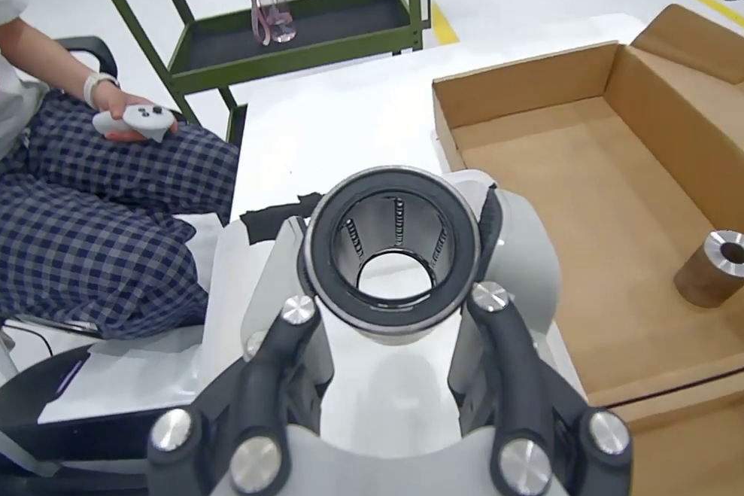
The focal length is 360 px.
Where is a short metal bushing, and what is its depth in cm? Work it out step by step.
Location: (721, 267)
Opposite edges: (696, 250), (741, 288)
Size in pixels = sqrt((741 - 696)^2 + (288 - 250)^2) = 59 px
Real size: about 3.8 cm
Depth = focal length * real size / size in pixels = 360 * 3.8 / 59 = 23.2 cm
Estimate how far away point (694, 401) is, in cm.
17.5
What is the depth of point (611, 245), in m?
0.304
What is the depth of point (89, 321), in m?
0.486
